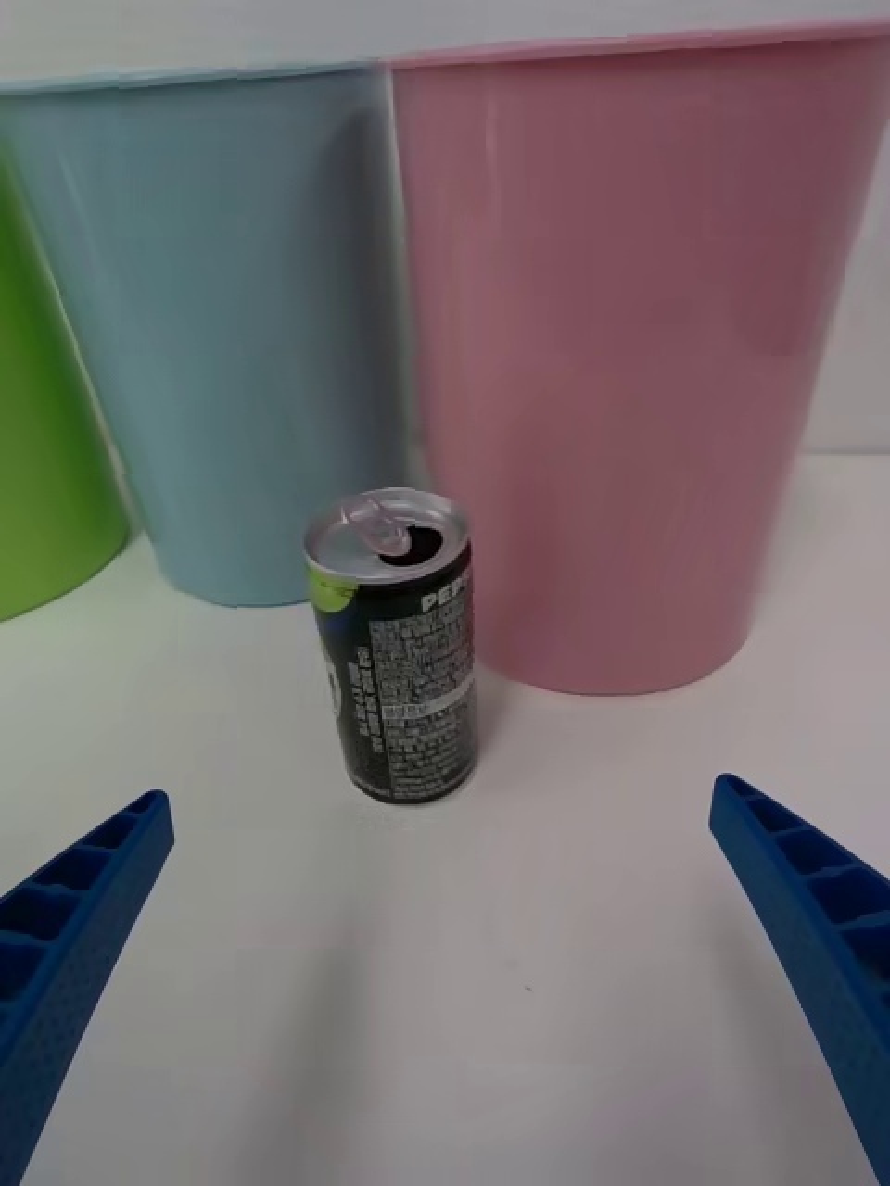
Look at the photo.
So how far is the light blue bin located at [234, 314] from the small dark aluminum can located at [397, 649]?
~0.161 m
